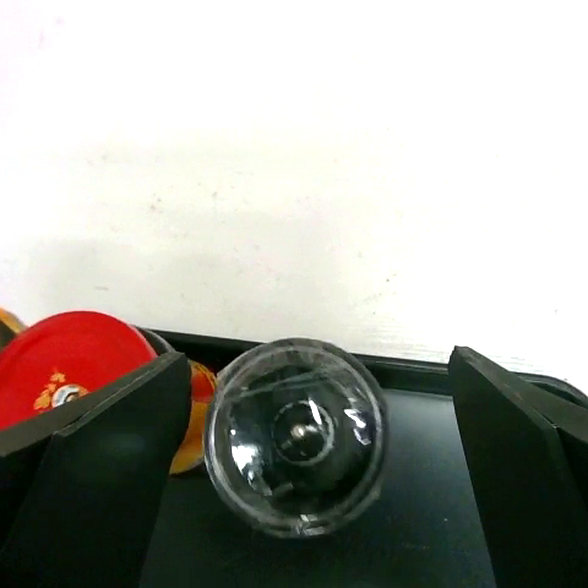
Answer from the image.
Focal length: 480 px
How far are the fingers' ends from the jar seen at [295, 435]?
2.7cm
